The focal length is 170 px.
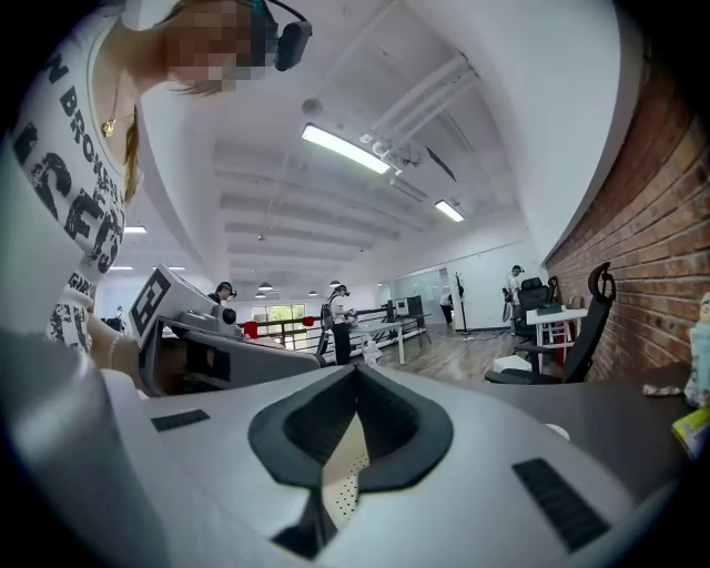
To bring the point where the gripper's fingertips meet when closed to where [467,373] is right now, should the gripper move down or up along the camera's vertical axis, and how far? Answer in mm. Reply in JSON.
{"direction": "down", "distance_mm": 1226}

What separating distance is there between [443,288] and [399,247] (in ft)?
7.241

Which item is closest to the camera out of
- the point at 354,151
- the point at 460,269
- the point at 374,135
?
the point at 374,135

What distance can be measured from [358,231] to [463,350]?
167.34 inches

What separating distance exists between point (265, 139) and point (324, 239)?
378.1 cm

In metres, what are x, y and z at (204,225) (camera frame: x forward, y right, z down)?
(3.062, -3.613, -1.357)

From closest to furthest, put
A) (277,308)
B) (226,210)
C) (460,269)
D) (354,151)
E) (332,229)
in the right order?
(354,151) < (226,210) < (460,269) < (332,229) < (277,308)

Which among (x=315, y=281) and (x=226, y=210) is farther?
(x=315, y=281)

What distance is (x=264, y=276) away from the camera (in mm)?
6112

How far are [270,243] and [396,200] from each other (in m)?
4.253

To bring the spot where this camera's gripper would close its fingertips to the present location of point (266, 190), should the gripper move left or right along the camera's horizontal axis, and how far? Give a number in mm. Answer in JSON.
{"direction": "left", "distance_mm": 1867}

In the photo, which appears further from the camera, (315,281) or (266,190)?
(315,281)

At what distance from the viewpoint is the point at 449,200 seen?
311.0 cm

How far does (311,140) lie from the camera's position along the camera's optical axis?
1.479 metres

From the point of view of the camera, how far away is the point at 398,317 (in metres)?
4.337

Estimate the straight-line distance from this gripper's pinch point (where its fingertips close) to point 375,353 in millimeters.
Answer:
604

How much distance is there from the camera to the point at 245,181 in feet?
7.833

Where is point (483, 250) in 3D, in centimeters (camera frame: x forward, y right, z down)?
(389.1, 343.6, -88.8)

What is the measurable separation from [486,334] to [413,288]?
9.036 ft

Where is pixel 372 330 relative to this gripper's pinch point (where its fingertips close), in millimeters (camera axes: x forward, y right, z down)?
(2415, 245, 677)

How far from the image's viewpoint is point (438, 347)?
3.498 m

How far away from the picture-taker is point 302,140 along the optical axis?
1920 mm

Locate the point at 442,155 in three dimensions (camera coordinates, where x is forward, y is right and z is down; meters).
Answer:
(2.158, 1.380, -2.055)

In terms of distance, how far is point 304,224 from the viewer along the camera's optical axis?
4.726 m

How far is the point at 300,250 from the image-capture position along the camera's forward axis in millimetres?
5896

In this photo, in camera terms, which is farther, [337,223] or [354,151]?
[337,223]

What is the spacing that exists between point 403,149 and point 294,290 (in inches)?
223.43
